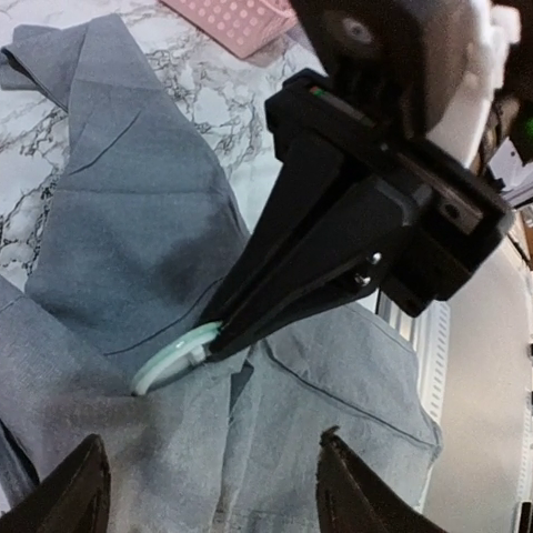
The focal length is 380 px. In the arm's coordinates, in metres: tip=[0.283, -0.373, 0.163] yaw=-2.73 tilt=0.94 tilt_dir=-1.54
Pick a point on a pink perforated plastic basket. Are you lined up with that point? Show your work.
Pink perforated plastic basket: pixel (244, 24)
Going straight down, the gripper lands at: (104, 429)
Error right in the image ≈ 0.089 m
Error up in the image ≈ 0.409 m
Image right, in the arm's axes = (cos(yaw), sin(yaw)) = (cos(-2.73), sin(-2.73)) = (-0.916, -0.400)
Image up, in the arm's axes = (-sin(yaw), cos(yaw)) = (0.400, -0.916)
Move = error right × image right + error up × image up = 0.089 × (-0.916, -0.400) + 0.409 × (0.400, -0.916) = (0.082, -0.410) m
New position = tip + move = (0.283, -0.373) + (0.082, -0.410) = (0.365, -0.783) m
Distance to move = √(0.082² + (-0.410)²) = 0.418 m
Lined up (within 0.02 m)? 0.418 ≥ 0.02, so no
